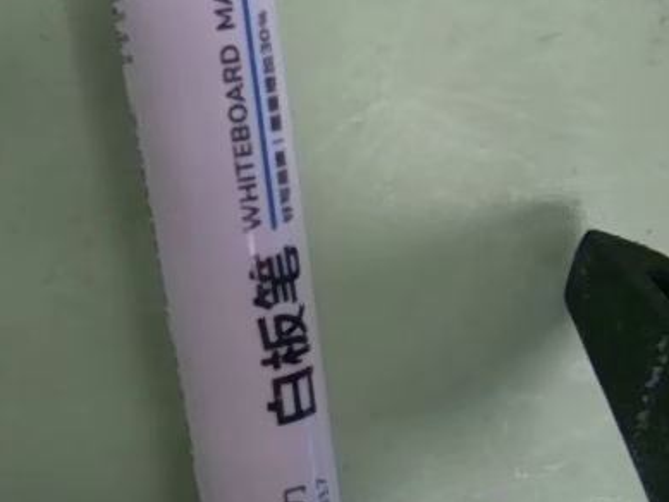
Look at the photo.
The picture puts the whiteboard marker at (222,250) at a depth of 112 mm.
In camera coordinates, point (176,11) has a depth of 106 mm.
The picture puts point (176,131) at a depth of 109 mm.
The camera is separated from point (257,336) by 115 mm.
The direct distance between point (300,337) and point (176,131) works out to 25 mm.
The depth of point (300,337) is 117 mm.
